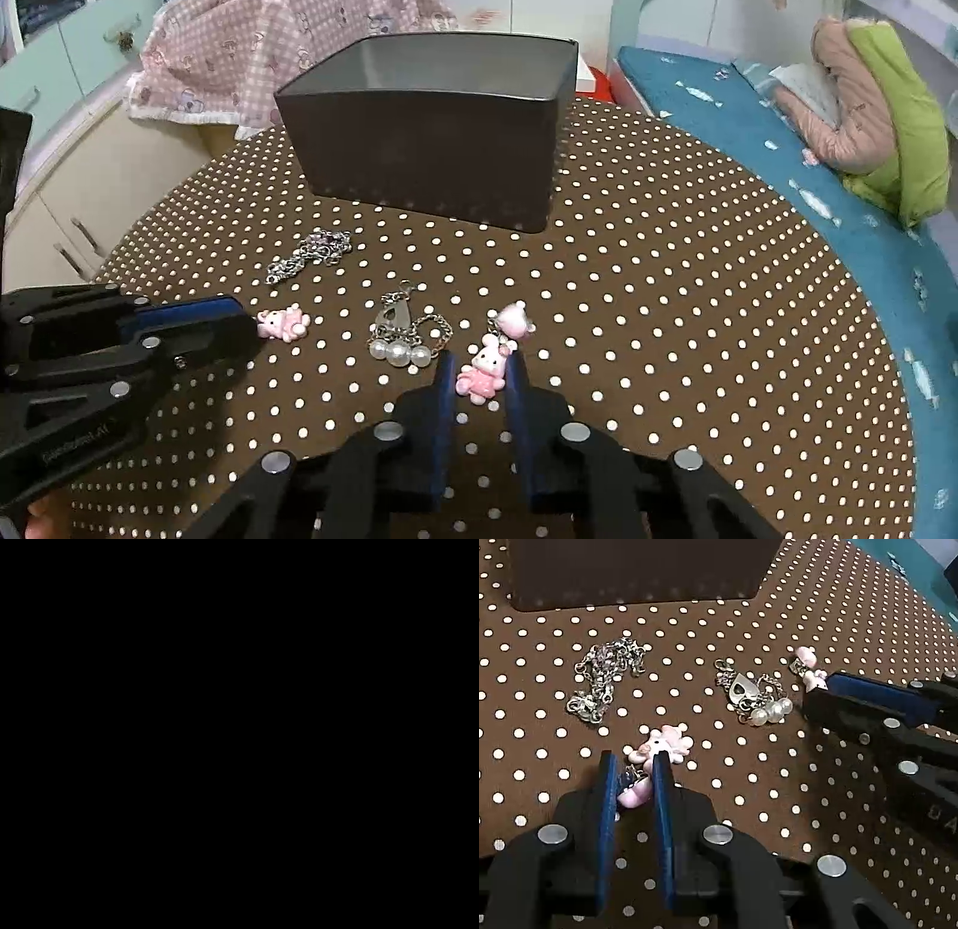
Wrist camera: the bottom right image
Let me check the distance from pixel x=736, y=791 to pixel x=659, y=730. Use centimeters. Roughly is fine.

That's roughly 4 cm.

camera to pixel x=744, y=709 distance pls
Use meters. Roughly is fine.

0.17 m or so.

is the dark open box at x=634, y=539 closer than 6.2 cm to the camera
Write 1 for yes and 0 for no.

0

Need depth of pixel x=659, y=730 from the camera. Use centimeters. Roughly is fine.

I'd say 15 cm.

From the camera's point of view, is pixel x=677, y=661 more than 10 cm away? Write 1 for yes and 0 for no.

1

